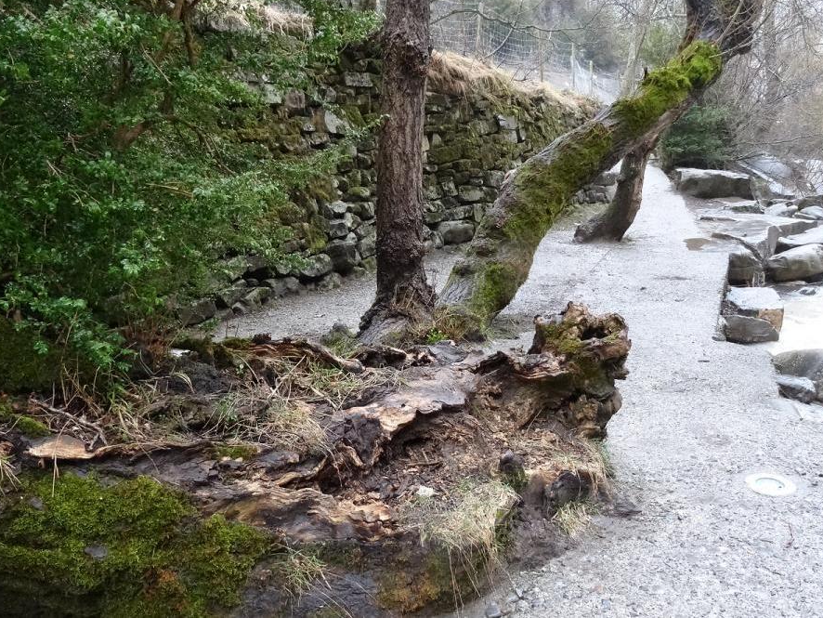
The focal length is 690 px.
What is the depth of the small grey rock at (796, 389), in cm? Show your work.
Opposite edges: (777, 386), (816, 392)
Actual size ~ 25.5 cm
Size in the image = sqrt((816 - 777)**2 + (392 - 386)**2) = 39 px
Depth = focal length * actual size / size in the image = 690 * 25.5 / 39 = 451.2 cm
